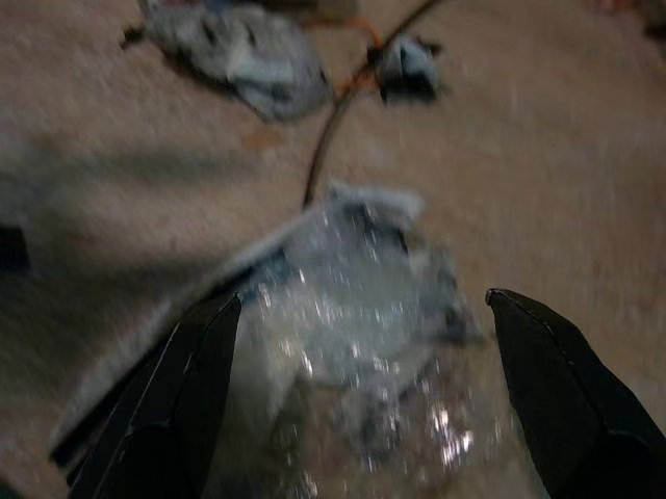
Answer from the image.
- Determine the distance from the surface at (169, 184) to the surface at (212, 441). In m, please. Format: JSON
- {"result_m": 0.111}
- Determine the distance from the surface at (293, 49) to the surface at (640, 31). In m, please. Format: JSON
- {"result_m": 0.160}
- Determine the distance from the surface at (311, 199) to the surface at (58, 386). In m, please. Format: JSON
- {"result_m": 0.102}
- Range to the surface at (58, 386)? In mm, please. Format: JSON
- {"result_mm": 128}
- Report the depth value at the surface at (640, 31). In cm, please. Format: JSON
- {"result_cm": 19.4}
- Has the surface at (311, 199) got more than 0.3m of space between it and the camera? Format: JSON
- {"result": false}
